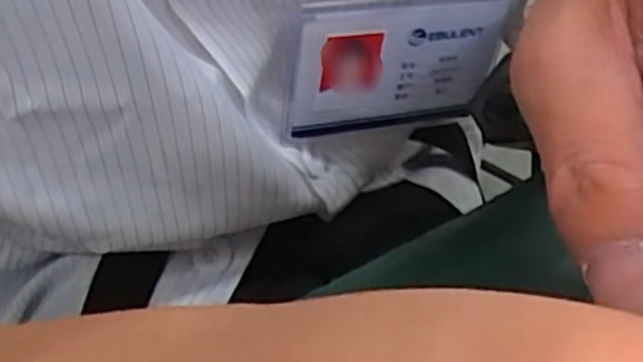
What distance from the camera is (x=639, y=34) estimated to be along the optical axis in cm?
14.5

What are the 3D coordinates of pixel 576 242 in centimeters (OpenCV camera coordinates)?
(4.6, 1.1, 13.5)

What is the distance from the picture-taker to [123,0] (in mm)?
248

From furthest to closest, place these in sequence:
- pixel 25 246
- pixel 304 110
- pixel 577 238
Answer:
pixel 25 246, pixel 304 110, pixel 577 238

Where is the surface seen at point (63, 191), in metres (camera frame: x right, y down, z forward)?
(-0.094, 0.004, 0.261)

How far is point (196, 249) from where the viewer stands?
0.375 m

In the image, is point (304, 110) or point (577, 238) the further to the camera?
point (304, 110)

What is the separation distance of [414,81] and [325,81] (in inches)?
1.67

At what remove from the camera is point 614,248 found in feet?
0.422

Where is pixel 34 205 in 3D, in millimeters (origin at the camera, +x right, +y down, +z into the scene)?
(-103, 9, 257)

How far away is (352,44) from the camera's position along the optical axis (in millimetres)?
292

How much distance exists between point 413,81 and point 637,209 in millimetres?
195

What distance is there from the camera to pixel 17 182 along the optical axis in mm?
249

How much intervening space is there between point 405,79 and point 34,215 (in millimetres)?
161

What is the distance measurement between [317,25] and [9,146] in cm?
12.1

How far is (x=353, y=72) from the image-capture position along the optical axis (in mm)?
302

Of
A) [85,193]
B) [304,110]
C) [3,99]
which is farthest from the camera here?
[304,110]

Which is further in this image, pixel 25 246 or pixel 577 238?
pixel 25 246

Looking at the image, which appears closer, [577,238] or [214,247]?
[577,238]

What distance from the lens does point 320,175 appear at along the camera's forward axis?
0.343m

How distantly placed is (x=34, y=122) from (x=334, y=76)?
0.121 m

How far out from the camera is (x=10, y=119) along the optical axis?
0.230 meters

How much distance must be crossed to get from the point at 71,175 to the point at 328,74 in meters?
0.109
